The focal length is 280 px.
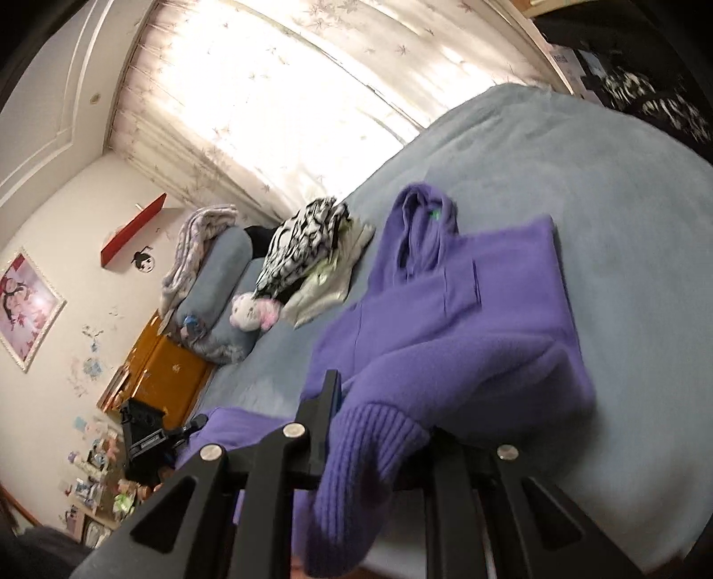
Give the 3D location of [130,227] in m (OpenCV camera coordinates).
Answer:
(-1.536, -0.531, 1.315)

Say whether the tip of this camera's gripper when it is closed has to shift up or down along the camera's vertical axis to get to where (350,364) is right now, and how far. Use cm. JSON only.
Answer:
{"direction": "down", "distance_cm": 6.5}

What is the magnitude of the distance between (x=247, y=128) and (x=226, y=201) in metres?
0.571

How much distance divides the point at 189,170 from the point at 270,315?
53.17 inches

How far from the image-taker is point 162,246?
1.573 metres

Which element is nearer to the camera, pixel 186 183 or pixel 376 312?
pixel 376 312

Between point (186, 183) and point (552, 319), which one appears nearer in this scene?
point (552, 319)

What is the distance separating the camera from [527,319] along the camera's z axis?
0.830 ft

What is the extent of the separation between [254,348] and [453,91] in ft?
4.999

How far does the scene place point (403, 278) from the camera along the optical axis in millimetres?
505

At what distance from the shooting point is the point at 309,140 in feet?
4.324

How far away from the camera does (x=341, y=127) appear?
1.239 meters

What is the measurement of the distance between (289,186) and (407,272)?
4.398ft

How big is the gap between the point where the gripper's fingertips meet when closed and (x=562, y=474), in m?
0.198

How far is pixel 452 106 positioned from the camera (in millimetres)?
1003

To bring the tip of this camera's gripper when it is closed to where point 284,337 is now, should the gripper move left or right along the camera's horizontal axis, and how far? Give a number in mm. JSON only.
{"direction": "left", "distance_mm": 244}

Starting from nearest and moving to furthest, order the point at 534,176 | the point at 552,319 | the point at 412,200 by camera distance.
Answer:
the point at 552,319
the point at 534,176
the point at 412,200

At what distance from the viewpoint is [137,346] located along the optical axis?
46.37 inches

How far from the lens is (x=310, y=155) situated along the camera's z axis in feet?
4.553

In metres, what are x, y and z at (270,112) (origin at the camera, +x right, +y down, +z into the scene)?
(-0.483, -1.077, 1.184)

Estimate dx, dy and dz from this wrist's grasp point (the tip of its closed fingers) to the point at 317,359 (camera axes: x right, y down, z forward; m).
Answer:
(-0.086, 0.078, 0.443)

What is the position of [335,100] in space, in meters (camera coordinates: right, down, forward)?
(-0.112, -1.061, 1.115)

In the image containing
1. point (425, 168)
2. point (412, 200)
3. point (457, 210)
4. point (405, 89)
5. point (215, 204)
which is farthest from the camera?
point (215, 204)

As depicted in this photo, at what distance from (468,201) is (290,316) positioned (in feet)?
1.992

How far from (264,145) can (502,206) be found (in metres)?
1.457

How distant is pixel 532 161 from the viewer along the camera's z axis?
15.82 inches

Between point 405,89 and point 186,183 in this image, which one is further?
point 186,183
